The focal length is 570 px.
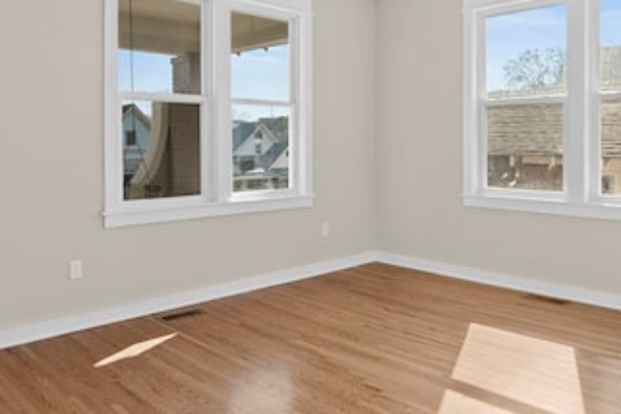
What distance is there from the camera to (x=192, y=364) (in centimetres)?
330

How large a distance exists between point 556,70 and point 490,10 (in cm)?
80

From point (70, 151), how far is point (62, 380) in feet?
4.76

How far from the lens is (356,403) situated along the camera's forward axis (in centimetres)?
285

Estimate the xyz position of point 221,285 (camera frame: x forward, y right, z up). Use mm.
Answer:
(4668, -721, -608)

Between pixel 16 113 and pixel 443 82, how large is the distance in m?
3.61

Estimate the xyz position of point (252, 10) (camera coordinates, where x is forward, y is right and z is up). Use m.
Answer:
(4.76, -0.51, 1.73)

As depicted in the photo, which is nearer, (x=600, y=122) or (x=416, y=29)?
(x=600, y=122)

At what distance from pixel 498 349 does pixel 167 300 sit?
92.0 inches

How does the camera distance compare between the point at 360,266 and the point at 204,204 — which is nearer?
the point at 204,204

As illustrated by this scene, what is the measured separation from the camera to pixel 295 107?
520 cm

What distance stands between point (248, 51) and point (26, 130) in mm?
2021

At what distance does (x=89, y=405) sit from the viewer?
2.81m

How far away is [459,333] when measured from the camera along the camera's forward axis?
382 cm

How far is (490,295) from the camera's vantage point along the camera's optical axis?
473cm

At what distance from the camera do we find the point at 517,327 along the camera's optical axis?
394cm

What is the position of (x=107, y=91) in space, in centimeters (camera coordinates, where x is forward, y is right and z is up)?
(384, -142, 81)

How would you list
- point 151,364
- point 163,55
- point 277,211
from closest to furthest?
point 151,364, point 163,55, point 277,211

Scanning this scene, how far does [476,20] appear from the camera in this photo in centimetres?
498

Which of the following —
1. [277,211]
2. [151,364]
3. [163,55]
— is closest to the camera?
[151,364]

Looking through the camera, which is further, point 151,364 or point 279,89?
point 279,89

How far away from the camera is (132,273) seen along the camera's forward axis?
413 centimetres

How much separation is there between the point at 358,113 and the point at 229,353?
3.03 m
